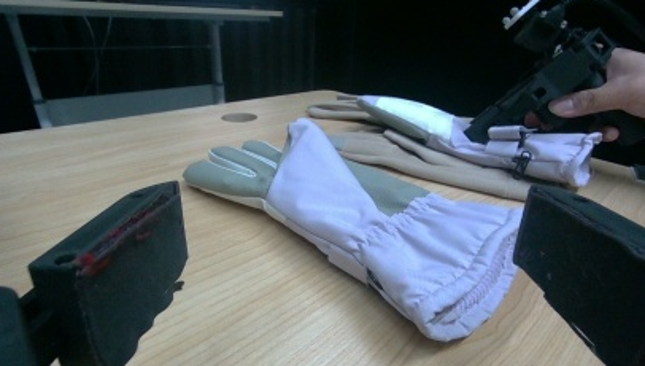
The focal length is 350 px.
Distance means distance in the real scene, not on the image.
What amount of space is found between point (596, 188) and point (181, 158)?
0.402m

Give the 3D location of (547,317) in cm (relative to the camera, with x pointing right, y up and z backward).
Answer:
(11.7, -7.0, -17.9)

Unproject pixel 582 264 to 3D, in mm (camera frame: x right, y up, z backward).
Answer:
(54, -17, -72)

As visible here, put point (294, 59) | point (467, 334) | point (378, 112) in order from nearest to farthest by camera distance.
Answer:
point (467, 334), point (378, 112), point (294, 59)

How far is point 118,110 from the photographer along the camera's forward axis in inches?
42.37

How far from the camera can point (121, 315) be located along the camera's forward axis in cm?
6.8

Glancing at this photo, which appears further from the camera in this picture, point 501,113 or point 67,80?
point 67,80

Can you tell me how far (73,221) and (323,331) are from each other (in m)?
0.191

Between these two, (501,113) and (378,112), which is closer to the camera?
(501,113)

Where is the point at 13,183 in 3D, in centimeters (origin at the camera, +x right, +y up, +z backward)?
(-25.6, -0.1, -28.0)

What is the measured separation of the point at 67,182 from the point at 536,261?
1.102 ft

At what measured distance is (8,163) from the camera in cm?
31.5

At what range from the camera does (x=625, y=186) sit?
332 mm

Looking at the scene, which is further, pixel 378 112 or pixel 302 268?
pixel 378 112

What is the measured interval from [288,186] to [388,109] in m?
0.221

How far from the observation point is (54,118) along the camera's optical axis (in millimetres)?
997

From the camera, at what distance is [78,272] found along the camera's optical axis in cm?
5.7

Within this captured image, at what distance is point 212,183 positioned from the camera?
0.258 m

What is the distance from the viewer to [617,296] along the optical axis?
2.56 inches

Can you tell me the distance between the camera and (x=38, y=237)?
216 mm

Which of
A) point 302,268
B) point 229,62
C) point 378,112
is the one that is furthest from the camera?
point 229,62

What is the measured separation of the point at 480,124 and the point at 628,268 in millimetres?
314

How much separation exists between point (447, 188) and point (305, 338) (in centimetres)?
20.5
